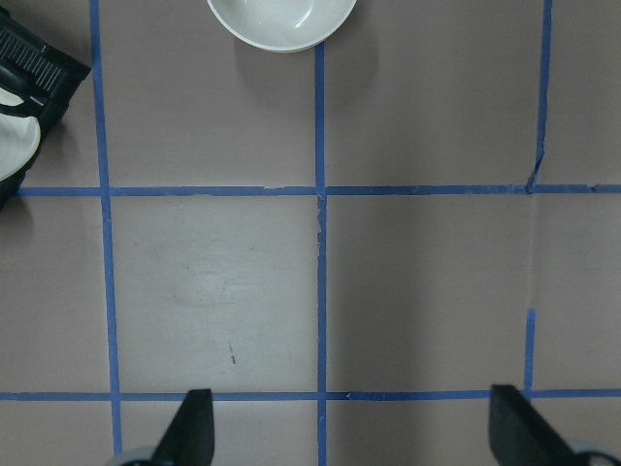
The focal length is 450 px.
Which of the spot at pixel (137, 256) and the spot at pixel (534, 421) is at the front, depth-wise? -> That's the spot at pixel (534, 421).
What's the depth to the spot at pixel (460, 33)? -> 0.480 metres or so.
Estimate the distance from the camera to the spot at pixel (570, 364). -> Close to 0.521 metres.
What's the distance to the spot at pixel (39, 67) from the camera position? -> I'd estimate 0.454 metres.
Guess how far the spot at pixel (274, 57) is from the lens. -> 0.481 metres from the camera.
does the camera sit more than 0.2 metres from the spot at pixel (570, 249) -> Yep.
